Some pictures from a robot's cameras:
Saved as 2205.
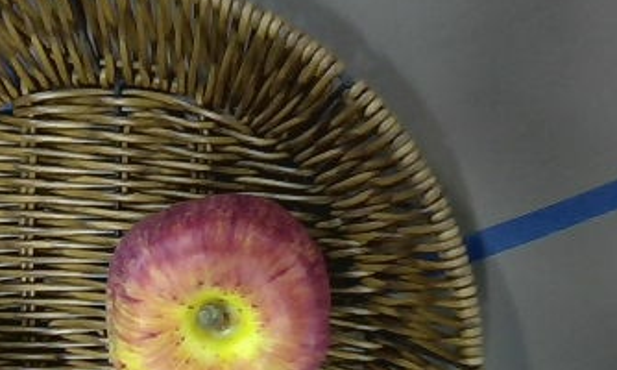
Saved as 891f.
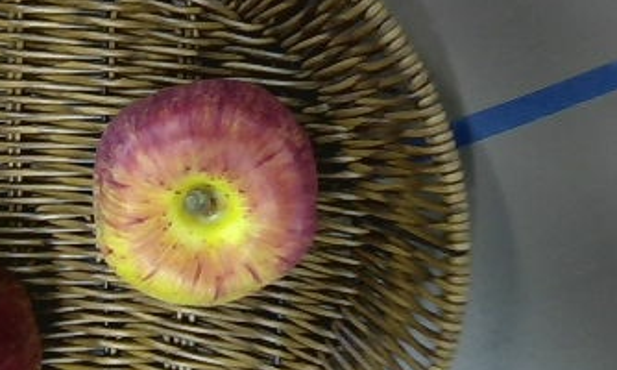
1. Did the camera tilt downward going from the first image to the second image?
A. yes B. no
A
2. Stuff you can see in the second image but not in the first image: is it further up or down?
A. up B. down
B
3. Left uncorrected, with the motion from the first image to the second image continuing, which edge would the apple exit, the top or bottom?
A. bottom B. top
B
